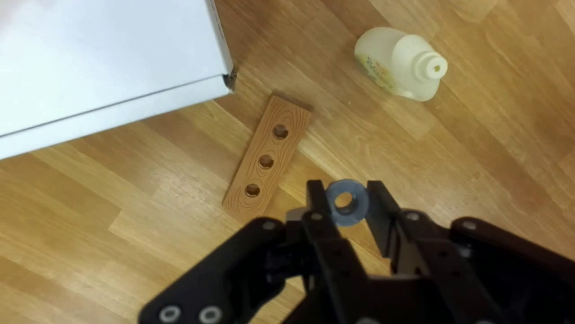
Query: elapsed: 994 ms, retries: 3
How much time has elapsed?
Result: 994 ms
Query: Width across the wooden block near (x=272, y=146), please. (Unit: millimeters) Digits only.
Result: 41
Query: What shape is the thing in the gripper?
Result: It is a round ring with a hole in the middle.
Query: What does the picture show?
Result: A black gripper holds a grey ring over a wood-patterned surface with a three-holed wooden block, a pale yellow bottle and a white box-like object.
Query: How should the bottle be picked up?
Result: Gently, around its body.
Query: Before I go further, how long is the wooden block near (x=272, y=146)? (Unit: millimeters) Digits only.
Result: 124
Query: Camera-to-wooden block near (x=272, y=146) range? (Unit: millimeters) Digits only.
Result: 296
